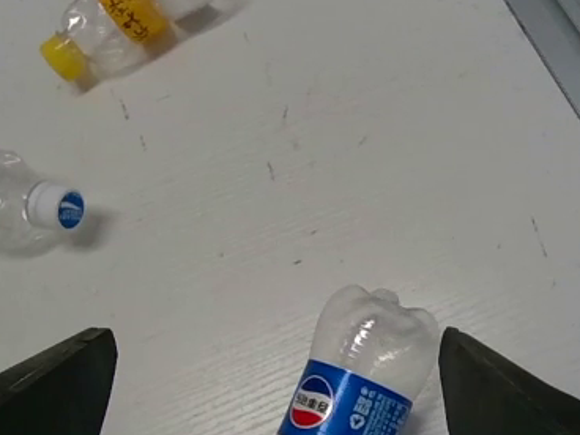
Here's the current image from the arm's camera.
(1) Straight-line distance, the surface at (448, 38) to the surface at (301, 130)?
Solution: My estimate is 0.12 m.
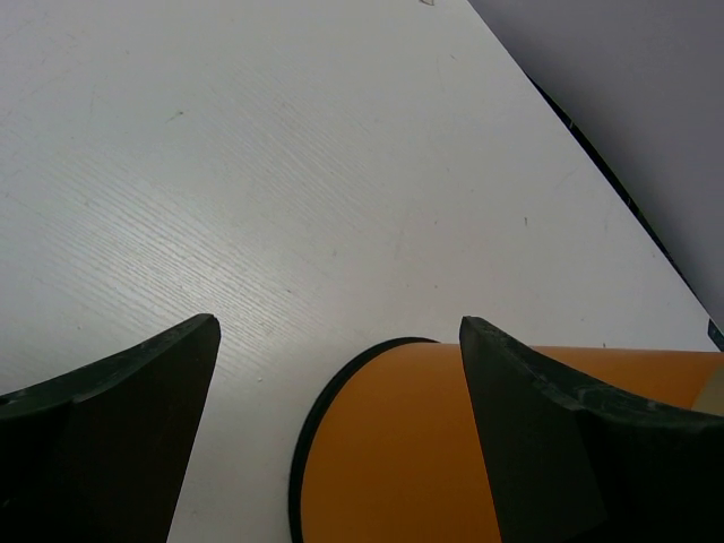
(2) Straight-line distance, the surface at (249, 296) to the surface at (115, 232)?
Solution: My estimate is 0.10 m.
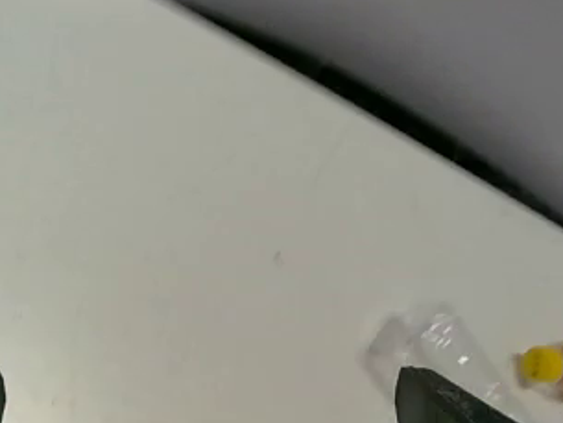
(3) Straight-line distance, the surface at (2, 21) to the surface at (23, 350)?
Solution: My estimate is 0.21 m.
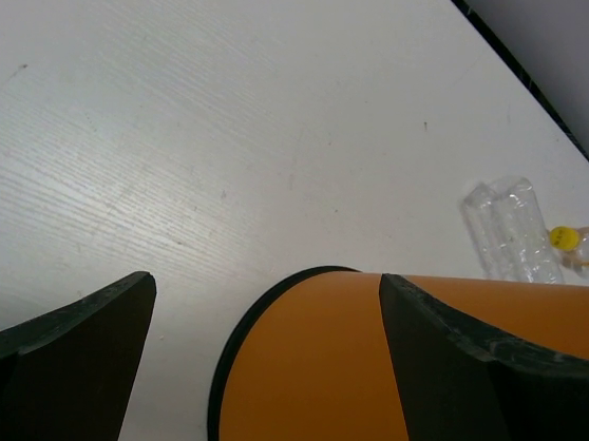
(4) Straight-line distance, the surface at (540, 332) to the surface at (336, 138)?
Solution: My estimate is 0.26 m.
